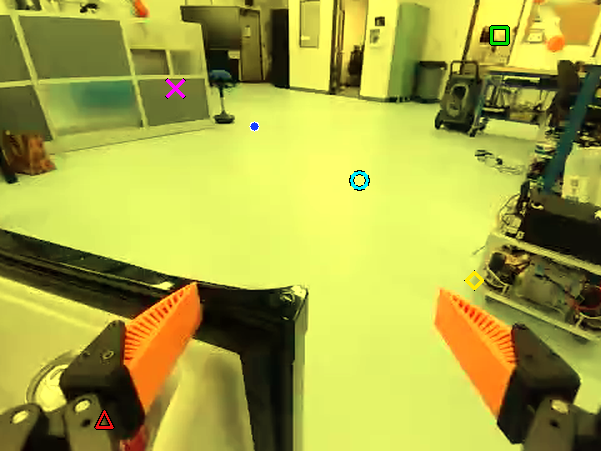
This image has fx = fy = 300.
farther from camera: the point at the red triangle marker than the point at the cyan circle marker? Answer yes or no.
No.
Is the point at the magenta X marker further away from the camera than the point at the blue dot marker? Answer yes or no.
No.
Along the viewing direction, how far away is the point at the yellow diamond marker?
Roughly 144 centimetres.
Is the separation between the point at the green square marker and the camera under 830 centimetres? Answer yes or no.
Yes.
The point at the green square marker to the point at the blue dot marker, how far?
Roughly 551 centimetres.
